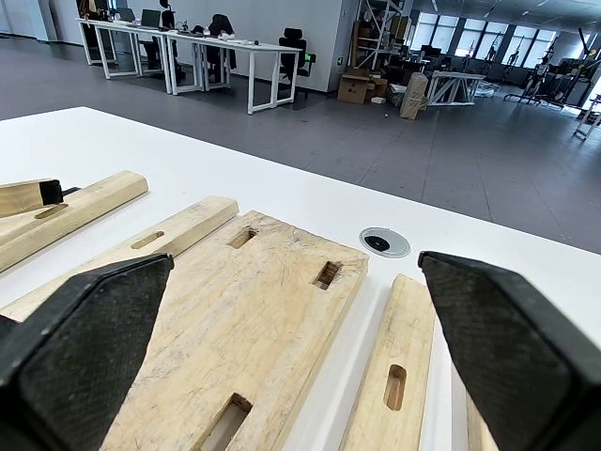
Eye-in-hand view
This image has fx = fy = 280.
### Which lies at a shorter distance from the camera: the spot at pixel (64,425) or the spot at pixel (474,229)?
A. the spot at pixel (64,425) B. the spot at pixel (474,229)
A.

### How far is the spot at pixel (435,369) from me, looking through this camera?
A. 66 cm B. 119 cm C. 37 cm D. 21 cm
D.

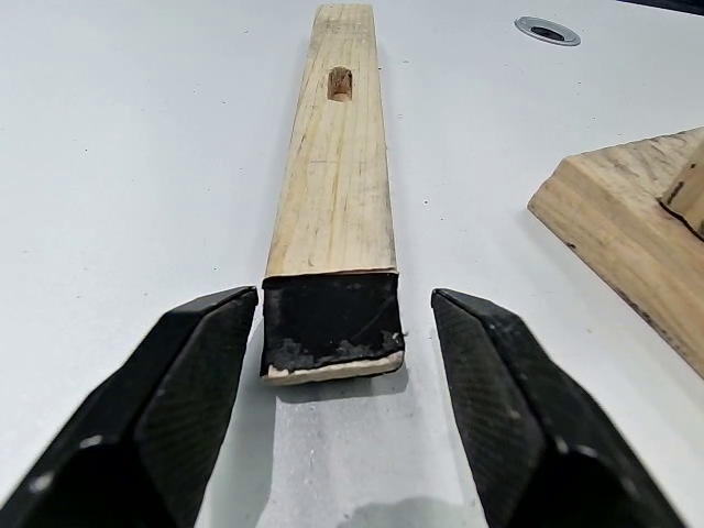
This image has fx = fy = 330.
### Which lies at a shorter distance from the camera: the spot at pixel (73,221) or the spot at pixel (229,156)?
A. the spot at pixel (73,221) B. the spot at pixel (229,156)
A.

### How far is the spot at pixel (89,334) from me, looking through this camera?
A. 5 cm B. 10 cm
B.

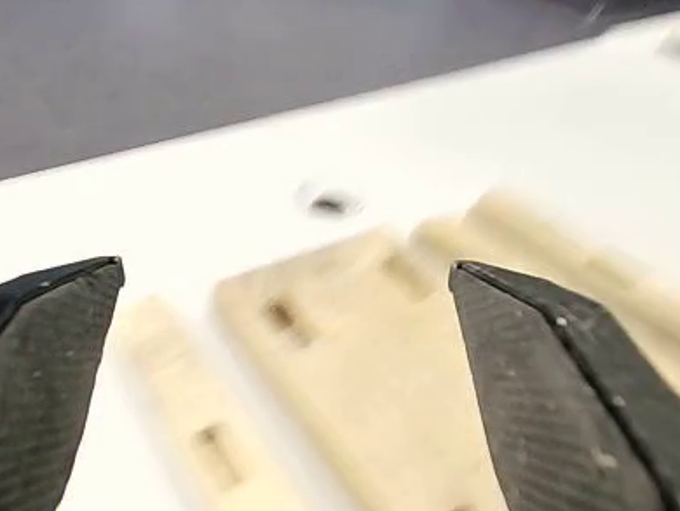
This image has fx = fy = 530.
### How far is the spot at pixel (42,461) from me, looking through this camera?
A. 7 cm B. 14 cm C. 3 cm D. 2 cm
A.

